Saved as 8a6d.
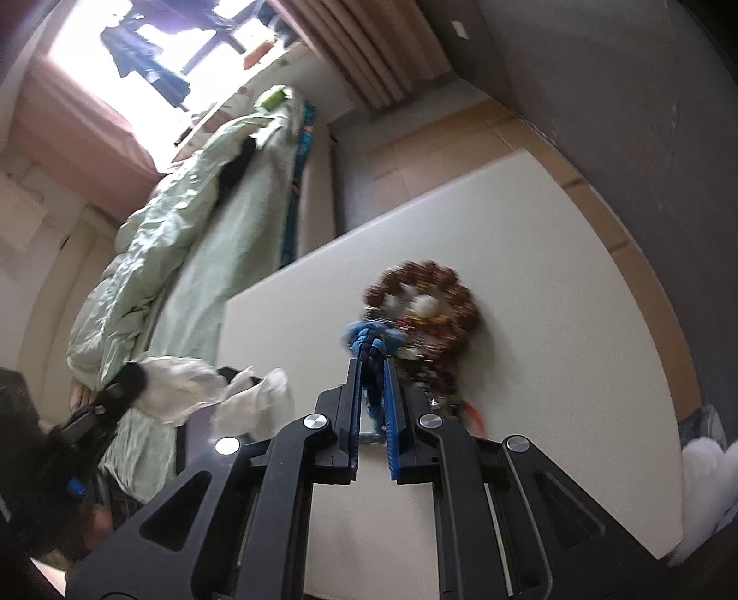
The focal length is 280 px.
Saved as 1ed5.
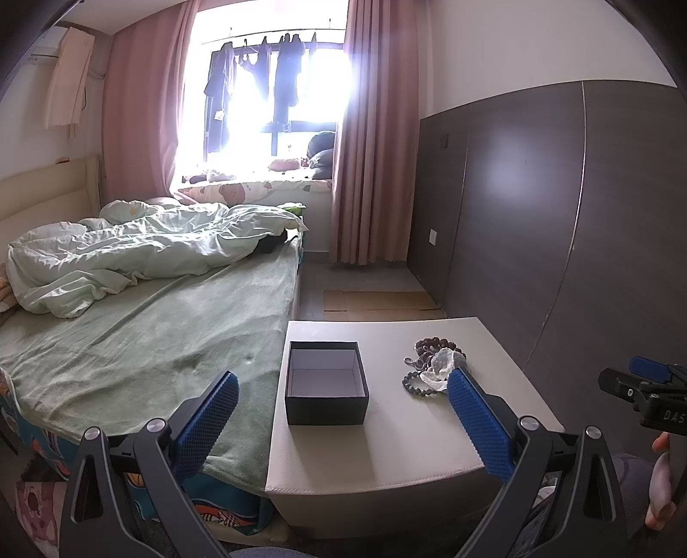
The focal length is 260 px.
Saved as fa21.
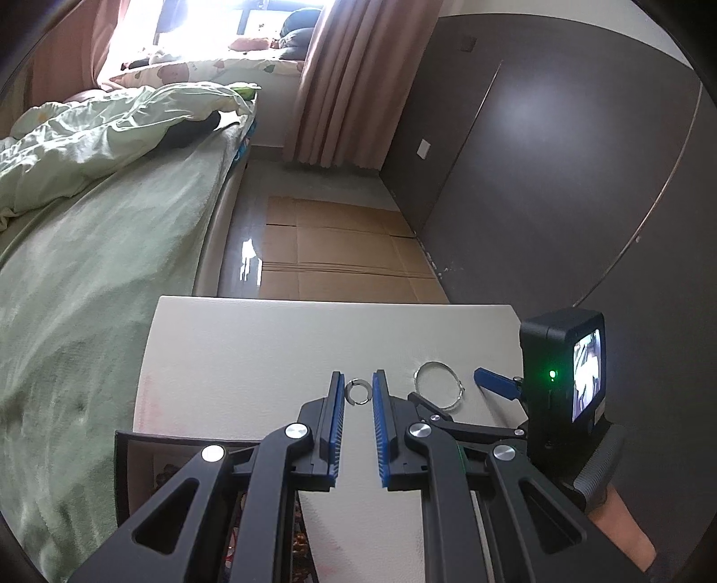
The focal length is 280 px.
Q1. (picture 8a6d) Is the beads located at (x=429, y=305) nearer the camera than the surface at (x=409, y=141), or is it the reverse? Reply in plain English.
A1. The beads located at (x=429, y=305) is the nearer one.

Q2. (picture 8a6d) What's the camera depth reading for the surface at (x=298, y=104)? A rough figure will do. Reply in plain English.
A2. It's roughly 1097 millimeters from the lens.

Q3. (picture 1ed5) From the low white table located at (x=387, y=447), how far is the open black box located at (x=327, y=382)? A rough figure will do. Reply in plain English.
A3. ~142 millimeters

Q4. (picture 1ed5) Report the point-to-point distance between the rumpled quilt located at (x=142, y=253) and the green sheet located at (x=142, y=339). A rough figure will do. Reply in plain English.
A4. Roughly 404 millimeters.

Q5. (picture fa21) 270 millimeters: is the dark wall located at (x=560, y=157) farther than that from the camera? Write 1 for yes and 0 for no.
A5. 1

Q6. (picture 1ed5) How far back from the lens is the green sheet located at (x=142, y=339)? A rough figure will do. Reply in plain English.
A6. About 430 millimeters.

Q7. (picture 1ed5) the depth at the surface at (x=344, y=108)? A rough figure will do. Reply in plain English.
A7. It's 1425 millimeters away.

